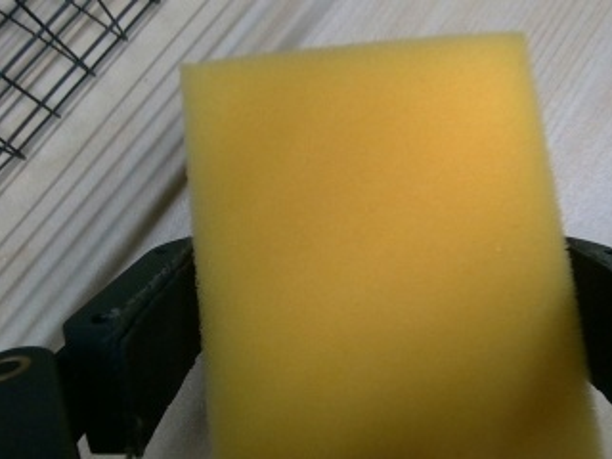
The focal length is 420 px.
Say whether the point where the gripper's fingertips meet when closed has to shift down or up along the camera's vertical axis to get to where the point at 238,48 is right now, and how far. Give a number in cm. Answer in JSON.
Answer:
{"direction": "up", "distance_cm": 5.7}

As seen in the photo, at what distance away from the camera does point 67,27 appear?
117mm

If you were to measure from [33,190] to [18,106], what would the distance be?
0.02m

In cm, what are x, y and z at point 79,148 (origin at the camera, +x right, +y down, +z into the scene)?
(-5.8, -2.1, 11.3)

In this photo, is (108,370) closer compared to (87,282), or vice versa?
(108,370)

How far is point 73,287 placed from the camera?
10.8 centimetres

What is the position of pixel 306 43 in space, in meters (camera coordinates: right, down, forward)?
(0.001, -0.051, 0.114)

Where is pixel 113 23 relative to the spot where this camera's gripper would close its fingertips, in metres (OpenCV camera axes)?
(-0.070, -0.062, 0.001)

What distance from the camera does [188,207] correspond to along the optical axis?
11.0cm

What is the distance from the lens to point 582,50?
0.367 ft

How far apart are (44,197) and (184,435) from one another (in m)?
0.07

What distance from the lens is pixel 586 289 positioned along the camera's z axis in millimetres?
77

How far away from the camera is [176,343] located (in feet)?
0.26

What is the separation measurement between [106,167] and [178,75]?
31mm

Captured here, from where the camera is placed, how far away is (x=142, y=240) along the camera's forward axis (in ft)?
0.36

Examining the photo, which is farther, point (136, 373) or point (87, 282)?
point (87, 282)

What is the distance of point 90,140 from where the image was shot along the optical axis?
113 millimetres

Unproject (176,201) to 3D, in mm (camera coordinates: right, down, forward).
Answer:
(-33, -7, 110)

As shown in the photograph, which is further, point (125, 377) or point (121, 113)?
point (121, 113)

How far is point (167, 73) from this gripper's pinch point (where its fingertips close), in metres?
0.07

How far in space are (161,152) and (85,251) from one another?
31mm

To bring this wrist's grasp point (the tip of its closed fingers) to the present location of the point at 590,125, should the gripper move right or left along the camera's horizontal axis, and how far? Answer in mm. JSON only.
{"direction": "right", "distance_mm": 60}

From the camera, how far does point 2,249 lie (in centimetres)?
11.0

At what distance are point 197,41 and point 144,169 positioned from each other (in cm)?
3.8
